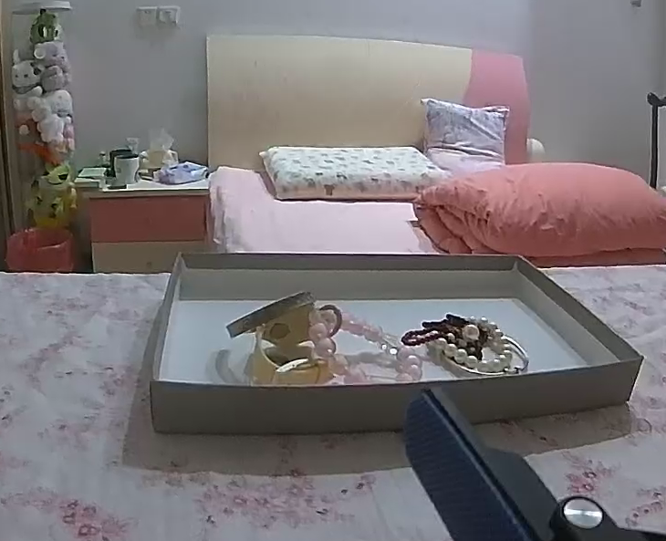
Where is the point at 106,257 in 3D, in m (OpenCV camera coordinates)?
(-0.838, -0.045, 1.964)

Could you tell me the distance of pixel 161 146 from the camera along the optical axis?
2.052 m

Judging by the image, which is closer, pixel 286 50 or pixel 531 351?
pixel 531 351

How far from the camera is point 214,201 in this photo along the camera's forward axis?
191.8 cm

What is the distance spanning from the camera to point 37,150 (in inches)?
75.22

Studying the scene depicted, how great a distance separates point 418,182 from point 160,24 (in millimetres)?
1195

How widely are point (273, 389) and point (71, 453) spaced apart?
0.114m

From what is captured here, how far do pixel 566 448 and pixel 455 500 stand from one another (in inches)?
10.04

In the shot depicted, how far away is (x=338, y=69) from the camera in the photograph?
2.217 m

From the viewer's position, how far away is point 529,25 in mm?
2425

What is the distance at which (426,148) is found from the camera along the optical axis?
2.333 meters

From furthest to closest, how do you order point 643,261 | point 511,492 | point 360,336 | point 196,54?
point 196,54 → point 643,261 → point 360,336 → point 511,492

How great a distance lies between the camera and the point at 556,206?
132.6 cm

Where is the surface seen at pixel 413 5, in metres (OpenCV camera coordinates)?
(0.411, -1.132, 2.265)

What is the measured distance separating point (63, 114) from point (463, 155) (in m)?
1.620

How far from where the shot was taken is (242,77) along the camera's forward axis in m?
2.135

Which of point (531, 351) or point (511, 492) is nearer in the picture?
point (511, 492)

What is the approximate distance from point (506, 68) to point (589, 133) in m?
0.660

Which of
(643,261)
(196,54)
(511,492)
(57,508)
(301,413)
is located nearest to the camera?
(511,492)

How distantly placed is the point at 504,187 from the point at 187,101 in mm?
1381

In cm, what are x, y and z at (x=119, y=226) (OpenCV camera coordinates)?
(-77.5, -15.9, 193.5)

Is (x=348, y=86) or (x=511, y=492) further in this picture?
(x=348, y=86)

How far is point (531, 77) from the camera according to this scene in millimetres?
2507
